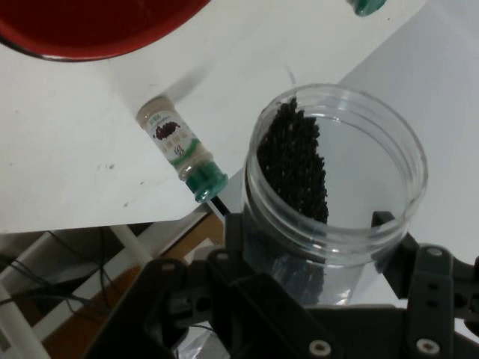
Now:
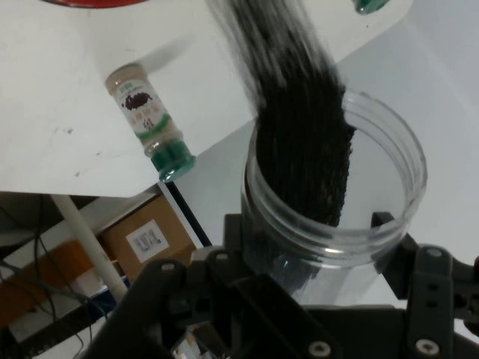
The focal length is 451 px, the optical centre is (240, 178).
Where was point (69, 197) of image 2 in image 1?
[127, 226]
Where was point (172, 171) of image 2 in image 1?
[206, 191]
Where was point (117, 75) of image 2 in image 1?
[146, 110]
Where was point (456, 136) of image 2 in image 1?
out of view
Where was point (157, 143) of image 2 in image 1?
[189, 167]
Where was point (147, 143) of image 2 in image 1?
[180, 168]
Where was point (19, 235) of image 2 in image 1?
[84, 268]
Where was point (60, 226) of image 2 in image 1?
[122, 255]
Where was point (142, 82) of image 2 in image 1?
[169, 112]
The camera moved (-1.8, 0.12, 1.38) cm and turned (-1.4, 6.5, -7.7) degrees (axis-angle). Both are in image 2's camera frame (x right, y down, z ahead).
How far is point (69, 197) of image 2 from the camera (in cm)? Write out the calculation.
Match in image 1: (127, 226)
Lens distortion: small
Corrected for the turn = (127, 226) rotated by (1.4, -6.5, 7.7) degrees = (66, 197)
Shift in x = 66 - 69 = -3 px, too small to triangulate
Depth: about 121.0 cm
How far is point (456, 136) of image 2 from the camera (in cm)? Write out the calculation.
Match in image 1: out of view, so can't triangulate
Depth: about 95.4 cm
